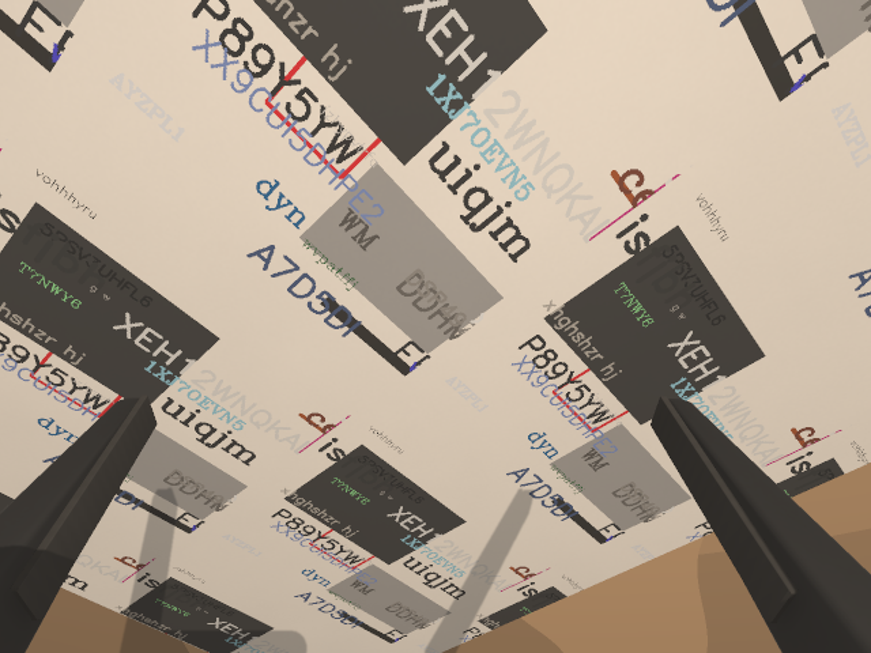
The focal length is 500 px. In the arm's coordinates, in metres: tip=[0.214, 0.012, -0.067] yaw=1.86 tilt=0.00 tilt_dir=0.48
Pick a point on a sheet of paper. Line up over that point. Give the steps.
Sheet of paper: at (388, 282)
Spot straight below the gripper: (403, 338)
Offset right in the picture ≈ -0.003 m
Offset up in the picture ≈ 0.013 m
Picture right, in the arm's axes = (cos(yaw), sin(yaw)) = (cos(1.86), sin(1.86)) = (-0.285, 0.958)
Picture up, in the arm's axes = (-sin(yaw), cos(yaw)) = (-0.958, -0.285)
Move = offset right · picture right + offset up · picture up = -0.003 · (-0.285, 0.958) + 0.013 · (-0.958, -0.285) = (-0.012, -0.007) m
Goal = tip + move = (0.214, 0.012) + (-0.012, -0.007) = (0.202, 0.005) m
Distance to move = √((-0.012)² + (-0.007)²) = 0.014 m
Lined up to begin with (within 0.02 m)? 0.014 < 0.02, so yes
